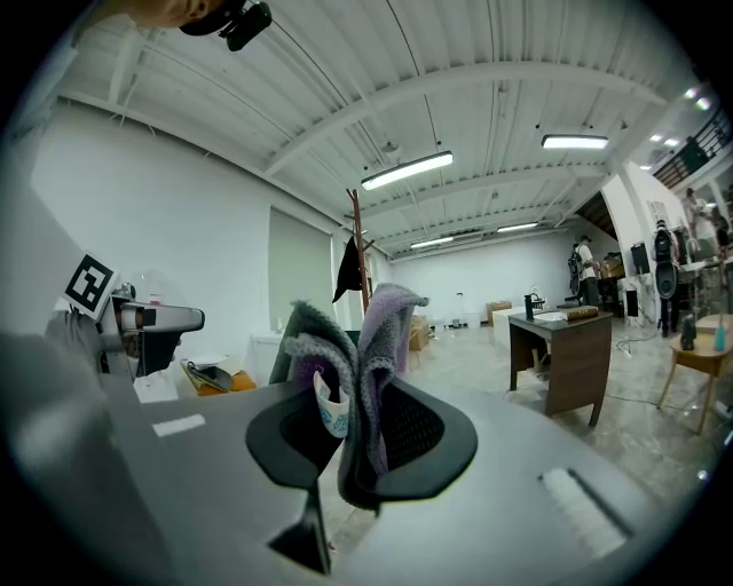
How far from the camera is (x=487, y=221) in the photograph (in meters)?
3.617

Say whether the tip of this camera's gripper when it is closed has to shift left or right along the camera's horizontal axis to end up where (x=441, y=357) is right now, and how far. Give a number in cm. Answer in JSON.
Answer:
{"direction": "right", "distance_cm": 124.0}

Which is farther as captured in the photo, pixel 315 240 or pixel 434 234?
pixel 434 234

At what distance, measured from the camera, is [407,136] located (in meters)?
1.619

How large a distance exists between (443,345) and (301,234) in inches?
136.40

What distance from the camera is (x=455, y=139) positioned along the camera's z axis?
5.293 feet

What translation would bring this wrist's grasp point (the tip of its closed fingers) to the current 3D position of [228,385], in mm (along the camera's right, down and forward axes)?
(-830, 545, 685)

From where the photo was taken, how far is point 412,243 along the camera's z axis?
4703 mm

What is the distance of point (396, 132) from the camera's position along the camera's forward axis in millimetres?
1558

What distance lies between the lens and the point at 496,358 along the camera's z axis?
81.35 inches

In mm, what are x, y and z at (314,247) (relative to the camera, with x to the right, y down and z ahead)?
(-921, -668, 2898)

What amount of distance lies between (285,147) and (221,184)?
0.825 meters

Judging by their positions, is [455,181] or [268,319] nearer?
[268,319]

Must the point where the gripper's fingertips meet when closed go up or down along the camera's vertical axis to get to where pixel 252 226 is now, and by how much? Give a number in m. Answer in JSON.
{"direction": "up", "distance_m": 0.753}

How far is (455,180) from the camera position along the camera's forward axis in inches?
96.05

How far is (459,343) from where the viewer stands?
320.3cm

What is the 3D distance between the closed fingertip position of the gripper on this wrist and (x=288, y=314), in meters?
2.283

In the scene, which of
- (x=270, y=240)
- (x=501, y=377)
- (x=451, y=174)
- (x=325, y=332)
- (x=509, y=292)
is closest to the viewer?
(x=325, y=332)

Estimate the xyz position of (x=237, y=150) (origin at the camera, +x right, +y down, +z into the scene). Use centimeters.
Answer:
(-143.2, -150.0, 133.9)

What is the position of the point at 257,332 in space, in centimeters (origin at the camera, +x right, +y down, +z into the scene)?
(-117.3, 49.4, 162.7)

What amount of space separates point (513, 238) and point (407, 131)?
4.213 meters

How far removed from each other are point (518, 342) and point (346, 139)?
108.51 inches

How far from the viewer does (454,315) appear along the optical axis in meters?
4.587

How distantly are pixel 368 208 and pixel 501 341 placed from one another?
355.7cm

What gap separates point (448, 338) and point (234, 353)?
4150mm

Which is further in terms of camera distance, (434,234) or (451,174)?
(434,234)

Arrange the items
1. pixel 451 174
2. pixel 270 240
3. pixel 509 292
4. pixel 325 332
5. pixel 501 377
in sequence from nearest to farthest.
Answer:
pixel 325 332
pixel 501 377
pixel 270 240
pixel 451 174
pixel 509 292
